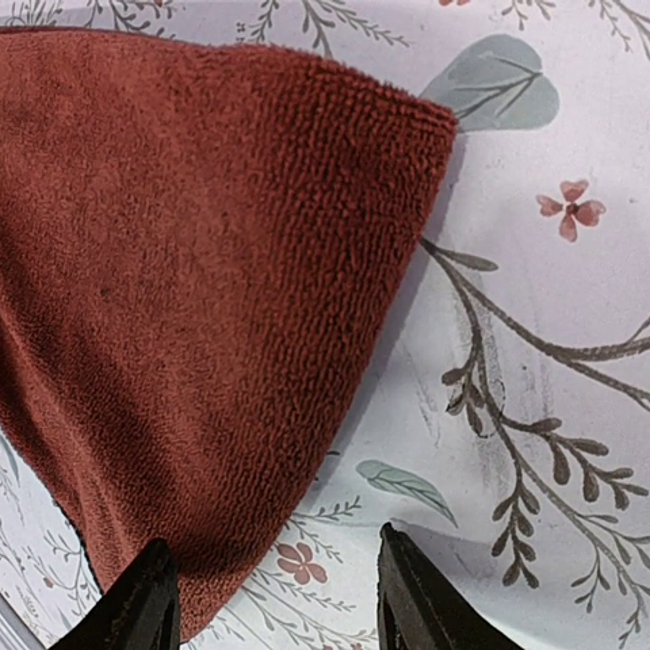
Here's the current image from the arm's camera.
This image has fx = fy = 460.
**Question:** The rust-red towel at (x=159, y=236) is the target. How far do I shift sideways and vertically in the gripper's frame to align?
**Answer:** It's 2.6 cm left and 6.2 cm up.

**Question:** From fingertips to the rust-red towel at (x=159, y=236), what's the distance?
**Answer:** 7.6 cm from the fingertips.

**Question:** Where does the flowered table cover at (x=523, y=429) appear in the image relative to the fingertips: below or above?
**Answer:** The flowered table cover at (x=523, y=429) appears above the fingertips in the image.

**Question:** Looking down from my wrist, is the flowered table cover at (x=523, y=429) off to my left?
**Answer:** No

